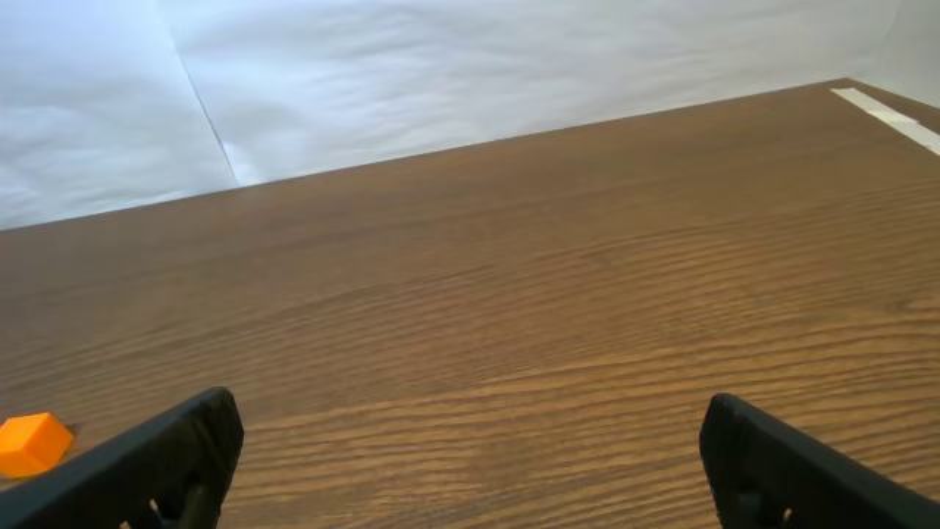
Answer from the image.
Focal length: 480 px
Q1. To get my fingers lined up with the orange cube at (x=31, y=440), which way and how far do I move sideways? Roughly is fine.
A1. 27 cm to the left.

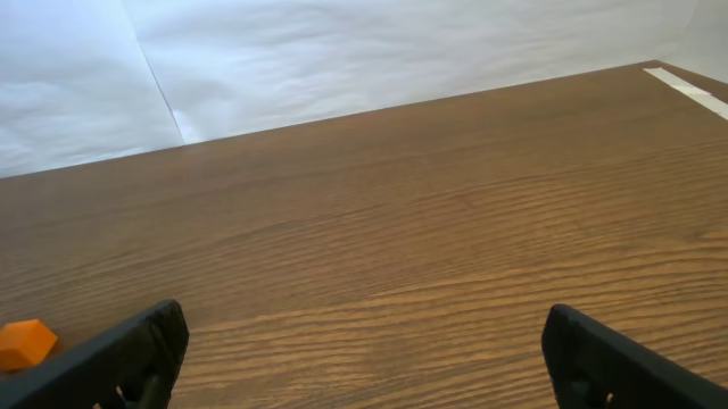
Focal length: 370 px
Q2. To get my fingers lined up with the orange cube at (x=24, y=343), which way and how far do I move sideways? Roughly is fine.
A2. 27 cm to the left.

